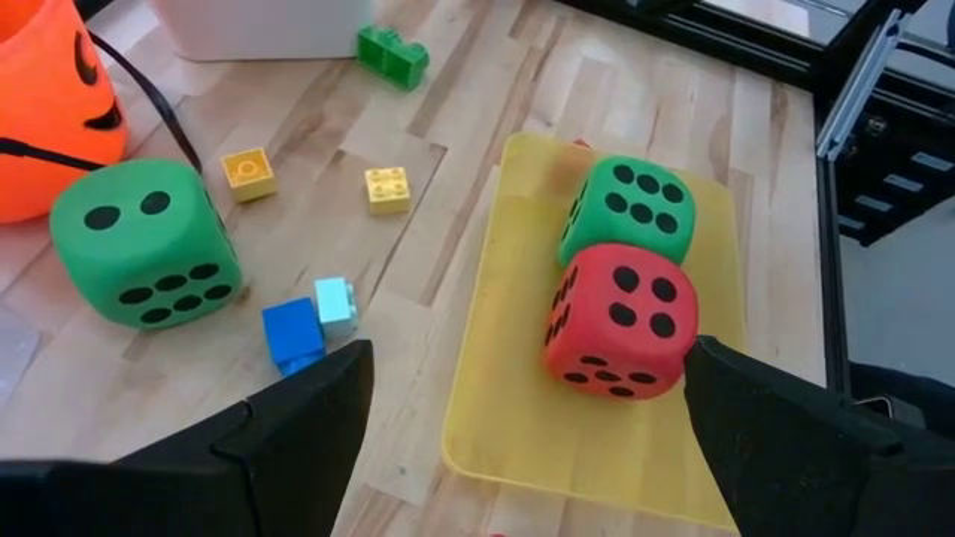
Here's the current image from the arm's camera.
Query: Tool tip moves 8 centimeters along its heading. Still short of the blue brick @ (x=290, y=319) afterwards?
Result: Yes
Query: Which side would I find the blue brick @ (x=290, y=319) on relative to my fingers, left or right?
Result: Left
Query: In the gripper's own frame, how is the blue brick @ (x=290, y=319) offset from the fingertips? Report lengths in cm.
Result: Left 13.5 centimeters, then down 8.0 centimeters, then forward 18.6 centimeters
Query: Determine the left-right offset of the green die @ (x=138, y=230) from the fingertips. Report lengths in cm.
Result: Left 20.6 centimeters
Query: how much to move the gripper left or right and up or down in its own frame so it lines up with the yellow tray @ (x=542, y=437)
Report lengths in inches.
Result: Right 1.2 inches, then down 6.5 inches
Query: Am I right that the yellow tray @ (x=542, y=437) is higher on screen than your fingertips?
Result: No
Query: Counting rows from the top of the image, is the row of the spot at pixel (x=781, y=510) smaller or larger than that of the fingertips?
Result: Larger
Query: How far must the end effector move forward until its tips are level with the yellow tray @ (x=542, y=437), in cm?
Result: 17.8 centimeters
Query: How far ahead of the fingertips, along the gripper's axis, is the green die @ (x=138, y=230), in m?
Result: 0.167 meters
